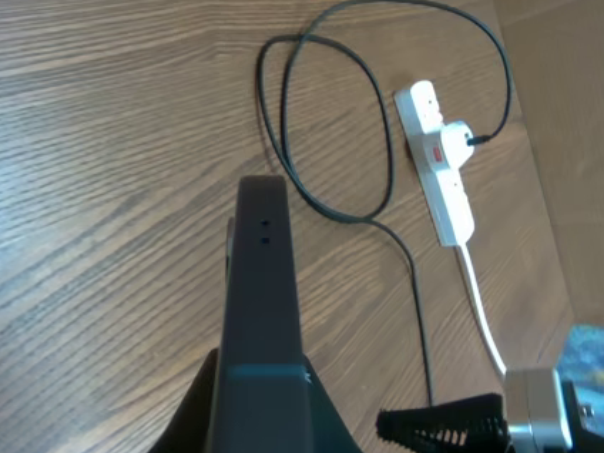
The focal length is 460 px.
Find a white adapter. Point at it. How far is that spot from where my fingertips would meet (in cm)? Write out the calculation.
Where the fingertips would meet: pixel (261, 373), depth ≈ 9.5 cm
White adapter: pixel (438, 138), depth ≈ 52.4 cm
Ahead = object depth - fingertip depth = 52.4 - 9.5 = 42.9 cm
Right of the fingertips ≈ 19.6 cm
Down from the fingertips ≈ -11.5 cm
Total distance = √(ahead² + right² + down²) = √(42.9² + 19.6² + (-11.5)²) = 48.5 cm
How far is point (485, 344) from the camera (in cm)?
64.7
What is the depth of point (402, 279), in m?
0.527
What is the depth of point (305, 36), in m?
0.451
